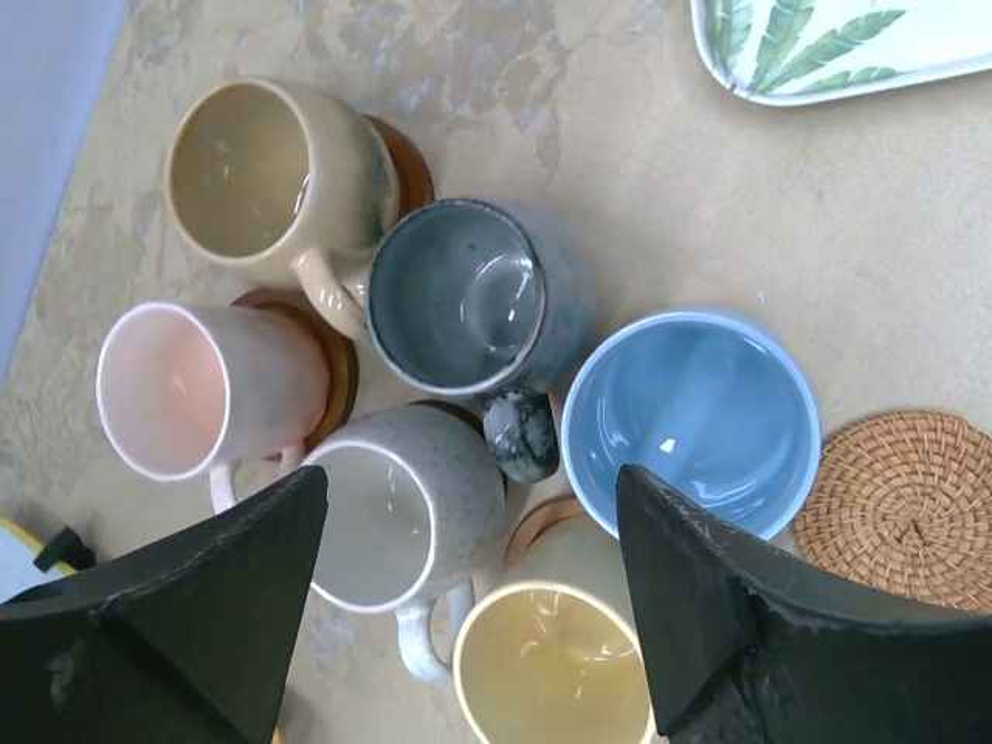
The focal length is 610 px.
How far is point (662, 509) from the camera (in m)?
0.11
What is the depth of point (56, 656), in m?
0.06
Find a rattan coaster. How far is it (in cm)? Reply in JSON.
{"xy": [893, 518], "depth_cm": 27.0}
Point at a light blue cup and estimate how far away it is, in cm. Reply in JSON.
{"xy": [690, 394], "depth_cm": 28.8}
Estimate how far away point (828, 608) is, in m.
0.06
